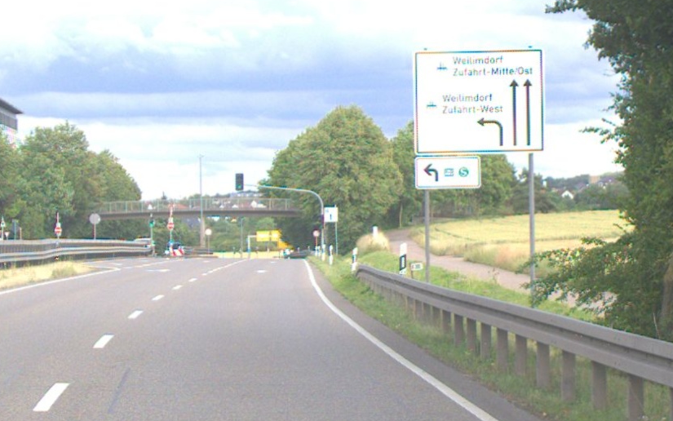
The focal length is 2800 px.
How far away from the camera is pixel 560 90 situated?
54146 millimetres

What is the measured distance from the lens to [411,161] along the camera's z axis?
54.4m

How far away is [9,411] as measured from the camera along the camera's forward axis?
22280 mm

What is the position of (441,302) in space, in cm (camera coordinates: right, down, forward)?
(173, 150, 4604)

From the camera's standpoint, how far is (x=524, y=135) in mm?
54188

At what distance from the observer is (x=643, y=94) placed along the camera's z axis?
39.0m

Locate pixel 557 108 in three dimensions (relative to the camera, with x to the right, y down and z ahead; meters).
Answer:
(4.25, -1.96, 54.17)

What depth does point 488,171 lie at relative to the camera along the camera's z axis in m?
54.2

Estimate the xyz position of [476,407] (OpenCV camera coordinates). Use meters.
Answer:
(1.18, 1.64, 23.47)

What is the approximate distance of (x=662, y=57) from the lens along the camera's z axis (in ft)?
127

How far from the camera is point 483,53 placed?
54.3 meters

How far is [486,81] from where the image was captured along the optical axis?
54256 millimetres
